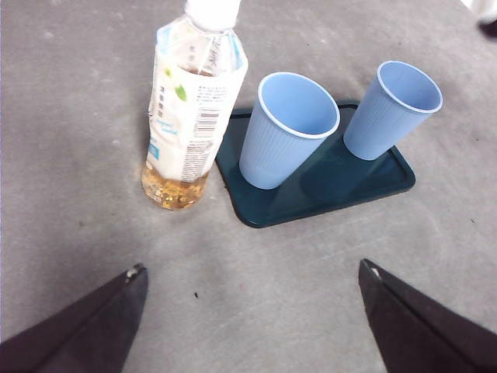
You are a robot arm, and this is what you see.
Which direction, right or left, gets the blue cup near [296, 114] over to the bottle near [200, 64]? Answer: Left
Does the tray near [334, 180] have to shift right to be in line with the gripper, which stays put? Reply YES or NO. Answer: NO
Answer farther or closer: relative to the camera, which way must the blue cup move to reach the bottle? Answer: Closer
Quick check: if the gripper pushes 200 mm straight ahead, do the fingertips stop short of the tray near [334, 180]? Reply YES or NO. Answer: YES
